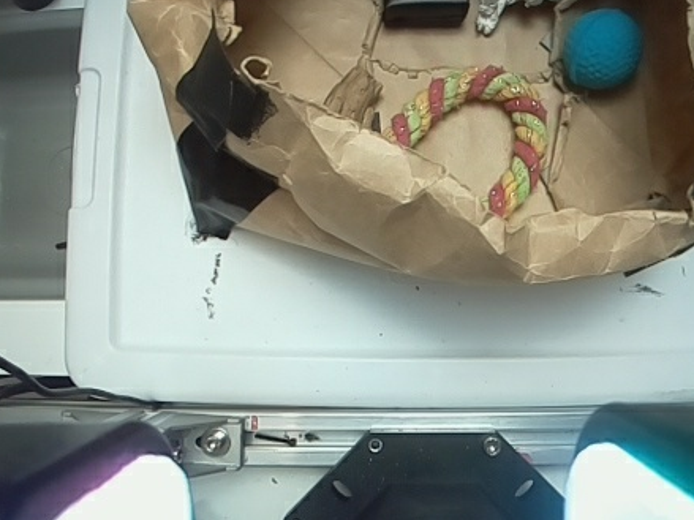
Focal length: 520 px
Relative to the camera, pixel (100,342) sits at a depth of 28.8 centimetres.
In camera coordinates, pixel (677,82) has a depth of 26.9 centimetres.
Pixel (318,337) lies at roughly 28.6 centimetres from the camera.
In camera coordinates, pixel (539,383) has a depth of 27.9 centimetres.
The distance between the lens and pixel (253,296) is 28.9 centimetres.
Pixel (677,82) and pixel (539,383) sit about 17.9 centimetres from each other.
